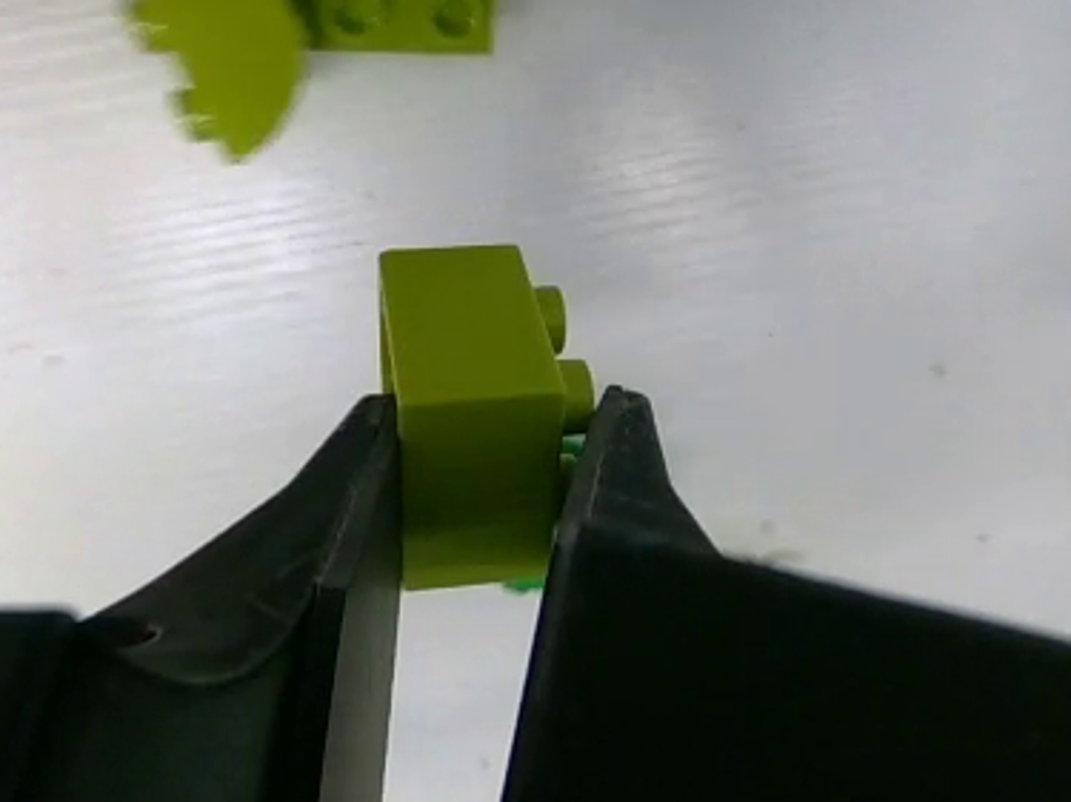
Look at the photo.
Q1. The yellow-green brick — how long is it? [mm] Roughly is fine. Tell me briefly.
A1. Looks like 41 mm.

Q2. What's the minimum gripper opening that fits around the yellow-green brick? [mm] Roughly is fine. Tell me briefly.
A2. It's about 22 mm across.

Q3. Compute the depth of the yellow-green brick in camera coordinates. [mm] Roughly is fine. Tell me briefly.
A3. Close to 122 mm.

